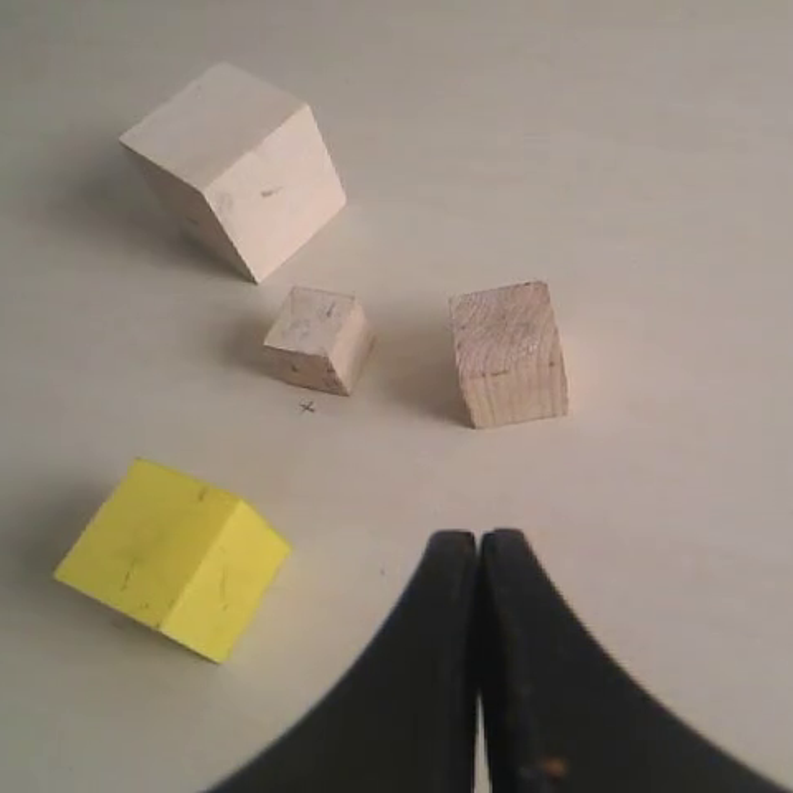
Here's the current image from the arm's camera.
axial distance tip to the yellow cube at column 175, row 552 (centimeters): 19
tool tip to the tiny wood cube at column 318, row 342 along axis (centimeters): 29
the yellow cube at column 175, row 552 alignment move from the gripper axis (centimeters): 12 left, 12 down
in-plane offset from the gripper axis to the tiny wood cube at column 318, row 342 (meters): 0.07 left, 0.06 down
